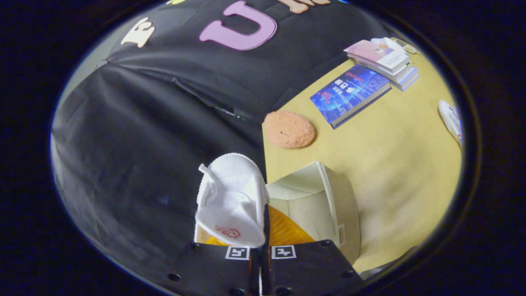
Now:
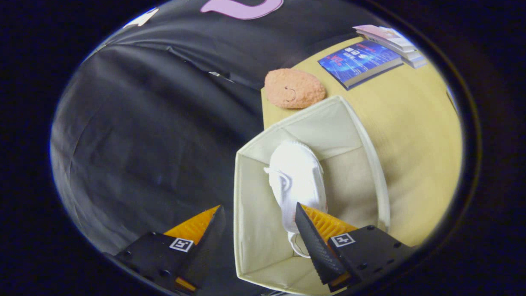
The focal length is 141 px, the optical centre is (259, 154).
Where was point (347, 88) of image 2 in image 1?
[333, 126]
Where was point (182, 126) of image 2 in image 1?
[195, 162]
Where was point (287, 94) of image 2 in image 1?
[283, 138]
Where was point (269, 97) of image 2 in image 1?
[268, 138]
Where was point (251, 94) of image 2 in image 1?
[254, 129]
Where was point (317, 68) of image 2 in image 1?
[309, 106]
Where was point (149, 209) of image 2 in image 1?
[170, 230]
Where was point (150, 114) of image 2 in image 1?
[166, 150]
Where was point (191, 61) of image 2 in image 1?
[197, 96]
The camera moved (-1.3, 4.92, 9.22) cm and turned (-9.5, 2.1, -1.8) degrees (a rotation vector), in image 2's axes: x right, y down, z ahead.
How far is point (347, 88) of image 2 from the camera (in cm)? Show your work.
In image 1: (333, 126)
Lens distortion: too large to triangulate
Depth ~ 28.3 cm
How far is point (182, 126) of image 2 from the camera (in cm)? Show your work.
In image 1: (195, 162)
Lens distortion: too large to triangulate
Depth ~ 42.6 cm
